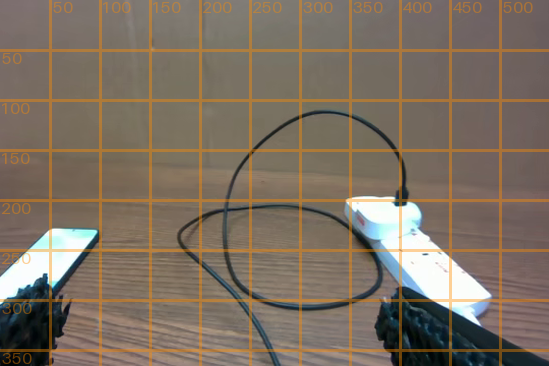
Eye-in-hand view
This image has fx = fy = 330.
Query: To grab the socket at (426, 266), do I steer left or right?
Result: Right.
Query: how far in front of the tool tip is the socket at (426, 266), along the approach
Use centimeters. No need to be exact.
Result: 20 cm.
